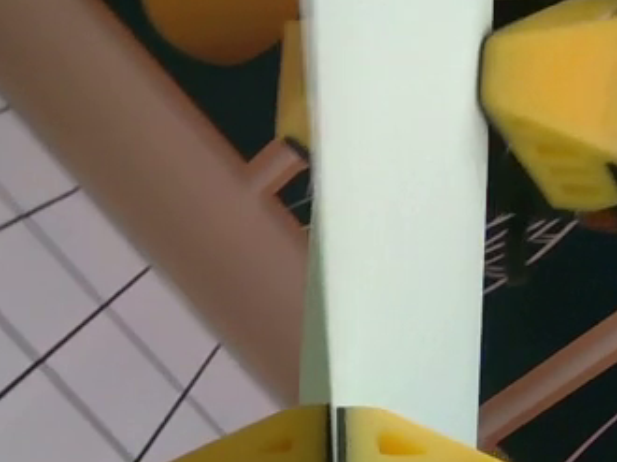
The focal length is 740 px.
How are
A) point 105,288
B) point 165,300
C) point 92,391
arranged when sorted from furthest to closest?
point 165,300 → point 105,288 → point 92,391

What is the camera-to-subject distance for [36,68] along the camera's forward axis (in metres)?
0.771

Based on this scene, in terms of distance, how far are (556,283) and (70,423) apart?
1.528 feet

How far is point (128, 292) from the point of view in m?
0.665

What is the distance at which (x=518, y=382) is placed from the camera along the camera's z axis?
768mm

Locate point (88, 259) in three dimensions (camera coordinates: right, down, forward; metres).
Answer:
(-0.191, 0.024, 0.653)

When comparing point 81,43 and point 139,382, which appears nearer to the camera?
point 139,382

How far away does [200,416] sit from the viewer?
0.637 m

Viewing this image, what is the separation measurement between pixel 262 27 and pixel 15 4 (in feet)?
0.866

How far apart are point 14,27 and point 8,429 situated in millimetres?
457

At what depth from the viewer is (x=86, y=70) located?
0.763m

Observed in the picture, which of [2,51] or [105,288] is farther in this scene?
[2,51]

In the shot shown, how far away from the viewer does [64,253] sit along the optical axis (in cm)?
63.2

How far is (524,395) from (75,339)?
454mm

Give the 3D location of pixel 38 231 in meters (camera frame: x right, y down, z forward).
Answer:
(-0.225, -0.001, 0.623)

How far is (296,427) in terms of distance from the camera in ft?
0.281

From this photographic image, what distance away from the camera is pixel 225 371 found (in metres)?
0.706

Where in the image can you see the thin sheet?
(395, 2)
